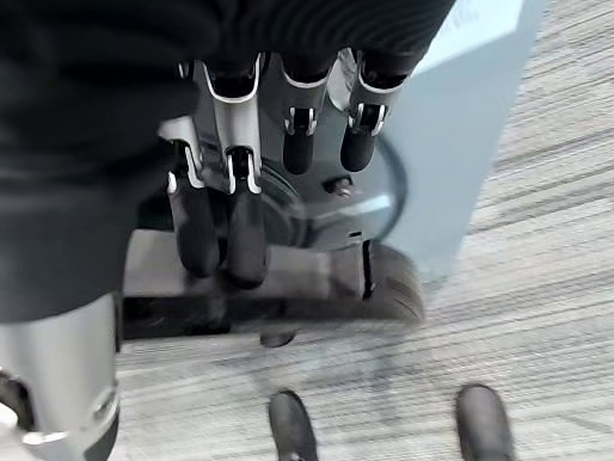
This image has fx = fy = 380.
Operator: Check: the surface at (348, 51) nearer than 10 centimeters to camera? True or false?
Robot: False.
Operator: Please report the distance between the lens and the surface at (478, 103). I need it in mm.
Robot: 194 millimeters.
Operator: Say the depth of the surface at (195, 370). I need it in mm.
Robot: 651 millimeters.
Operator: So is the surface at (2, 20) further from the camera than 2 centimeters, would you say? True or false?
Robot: True.
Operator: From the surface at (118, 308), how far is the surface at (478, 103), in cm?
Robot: 18.8 centimeters.
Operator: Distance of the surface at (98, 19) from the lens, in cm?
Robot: 4.0 centimeters.
